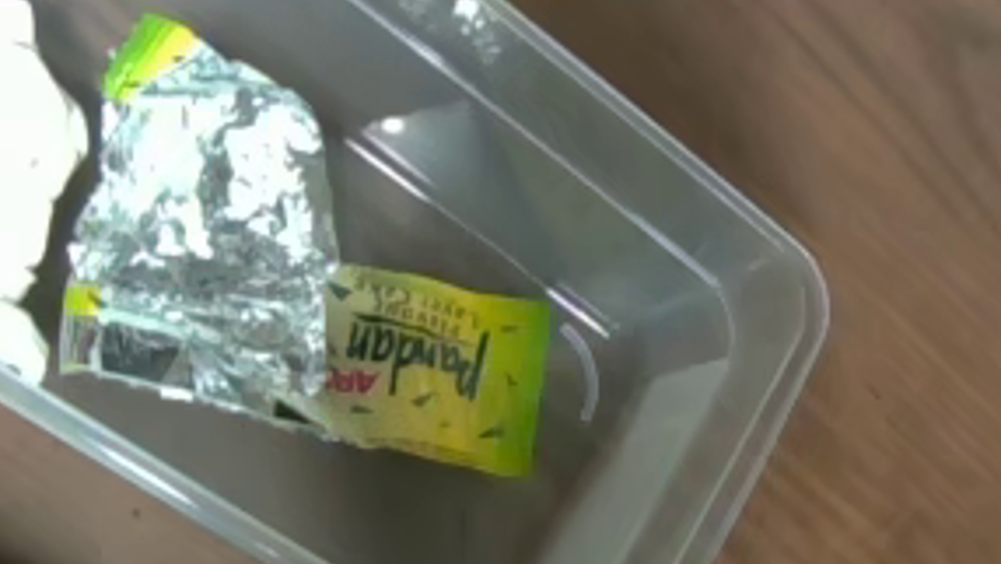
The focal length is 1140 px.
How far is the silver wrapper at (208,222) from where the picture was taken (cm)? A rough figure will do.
30 cm.
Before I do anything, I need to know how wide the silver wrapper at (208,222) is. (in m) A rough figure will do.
0.06 m.
